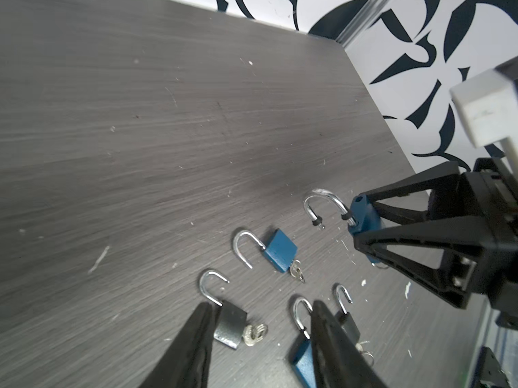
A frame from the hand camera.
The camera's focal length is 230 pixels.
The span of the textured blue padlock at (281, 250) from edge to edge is 3.8 centimeters.
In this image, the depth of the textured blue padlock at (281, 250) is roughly 27.4 centimeters.
